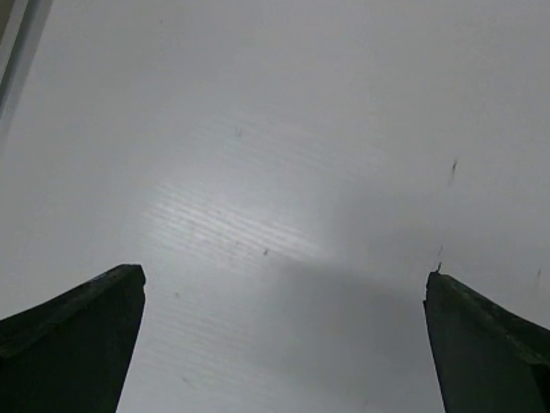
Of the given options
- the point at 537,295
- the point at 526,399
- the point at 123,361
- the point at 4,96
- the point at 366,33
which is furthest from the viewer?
the point at 4,96

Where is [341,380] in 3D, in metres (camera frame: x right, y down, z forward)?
(0.043, 0.112, 0.331)

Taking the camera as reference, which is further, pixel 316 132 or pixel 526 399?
pixel 316 132

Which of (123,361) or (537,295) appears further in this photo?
(537,295)

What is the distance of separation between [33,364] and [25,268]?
0.300 metres

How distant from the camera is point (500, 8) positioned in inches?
13.38

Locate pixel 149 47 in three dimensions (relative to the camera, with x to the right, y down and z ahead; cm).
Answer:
(-8.6, -10.9, 36.7)

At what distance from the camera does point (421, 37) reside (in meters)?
0.345

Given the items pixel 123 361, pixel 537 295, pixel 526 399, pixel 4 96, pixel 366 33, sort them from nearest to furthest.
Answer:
1. pixel 526 399
2. pixel 123 361
3. pixel 537 295
4. pixel 366 33
5. pixel 4 96

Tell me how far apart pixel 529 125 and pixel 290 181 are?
0.159 meters

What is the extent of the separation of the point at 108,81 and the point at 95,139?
0.041 m

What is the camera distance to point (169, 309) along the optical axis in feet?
1.145

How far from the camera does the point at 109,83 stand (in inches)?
14.49

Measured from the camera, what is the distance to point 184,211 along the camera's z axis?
13.92 inches

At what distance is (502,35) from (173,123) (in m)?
0.226

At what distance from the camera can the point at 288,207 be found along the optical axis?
0.345 meters

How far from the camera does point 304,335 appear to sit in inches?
13.26

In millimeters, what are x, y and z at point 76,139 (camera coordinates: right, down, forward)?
(-136, -46, 367)

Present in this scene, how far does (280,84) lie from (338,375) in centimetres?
19.5

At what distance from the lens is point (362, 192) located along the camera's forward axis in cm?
34.0

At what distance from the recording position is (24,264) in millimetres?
364

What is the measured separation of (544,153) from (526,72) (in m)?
0.054

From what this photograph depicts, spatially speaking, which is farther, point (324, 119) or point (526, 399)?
point (324, 119)
